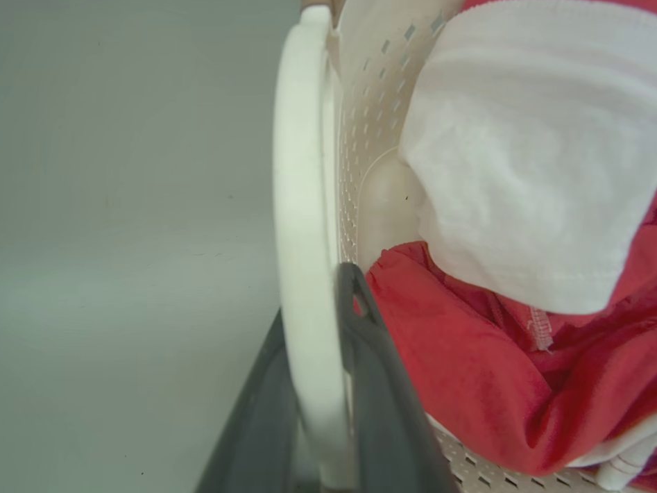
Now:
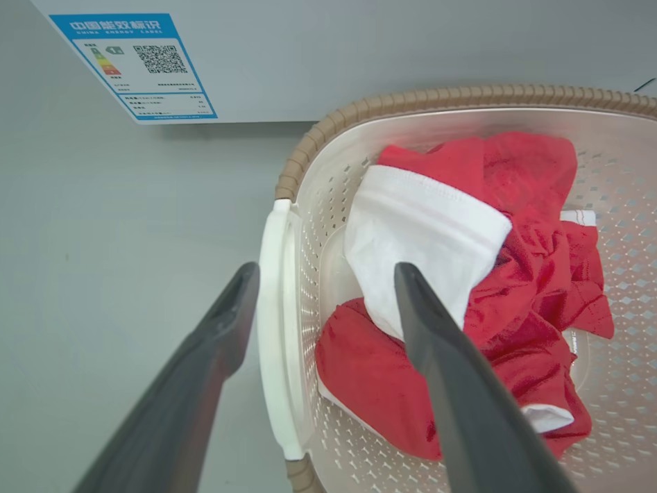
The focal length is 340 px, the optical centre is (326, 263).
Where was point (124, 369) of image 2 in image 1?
[136, 119]
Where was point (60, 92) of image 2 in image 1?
out of view
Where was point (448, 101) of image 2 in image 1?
out of view
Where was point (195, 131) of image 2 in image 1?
out of view
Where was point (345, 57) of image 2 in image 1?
out of view
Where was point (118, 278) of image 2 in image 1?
[123, 52]
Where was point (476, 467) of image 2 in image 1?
on the gripper
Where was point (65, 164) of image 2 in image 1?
out of view
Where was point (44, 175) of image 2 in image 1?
out of view
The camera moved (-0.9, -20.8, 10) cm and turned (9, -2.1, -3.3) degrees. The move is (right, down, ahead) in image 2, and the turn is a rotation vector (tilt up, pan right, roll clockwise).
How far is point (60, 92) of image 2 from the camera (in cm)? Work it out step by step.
In image 1: out of view, so can't triangulate
Depth ≈ 35.7 cm
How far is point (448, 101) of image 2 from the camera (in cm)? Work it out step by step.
In image 1: out of view, so can't triangulate
Depth ≈ 18.6 cm
